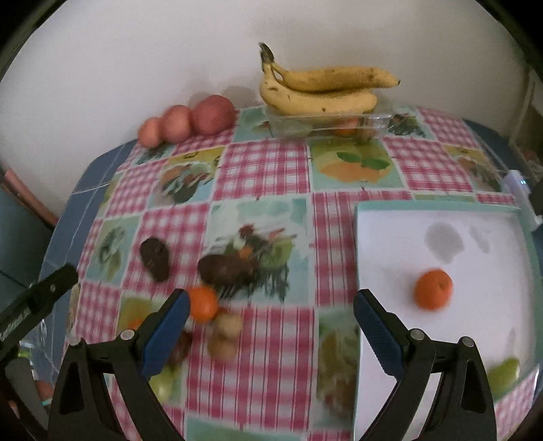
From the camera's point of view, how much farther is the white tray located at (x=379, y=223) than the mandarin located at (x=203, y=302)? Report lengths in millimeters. 27 mm
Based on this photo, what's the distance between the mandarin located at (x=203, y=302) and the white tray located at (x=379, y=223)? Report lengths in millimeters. 185 mm
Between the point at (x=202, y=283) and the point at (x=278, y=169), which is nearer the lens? The point at (x=202, y=283)
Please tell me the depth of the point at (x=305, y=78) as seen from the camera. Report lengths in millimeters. 228 mm
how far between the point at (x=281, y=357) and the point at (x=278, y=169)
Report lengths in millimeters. 211 mm
